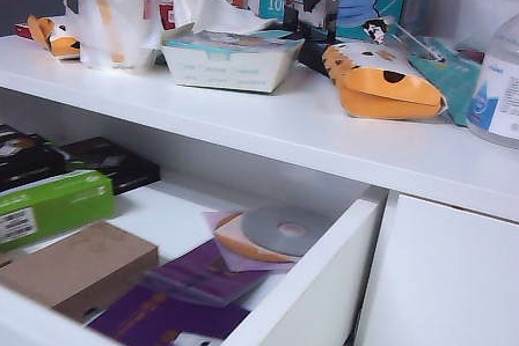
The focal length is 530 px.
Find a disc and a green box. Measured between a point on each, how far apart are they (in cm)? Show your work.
Disc: pixel (287, 230), depth ≈ 59.1 cm
Green box: pixel (28, 214), depth ≈ 53.5 cm
Difference across the image ≈ 27.1 cm
Depth difference = 59.1 - 53.5 = 5.6 cm
Total distance = √(difference across the image² + depth difference²) = √(27.1² + 5.6²) = 27.7 cm
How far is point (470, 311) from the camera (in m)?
0.406
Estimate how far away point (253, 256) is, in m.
0.542
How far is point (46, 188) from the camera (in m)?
0.558
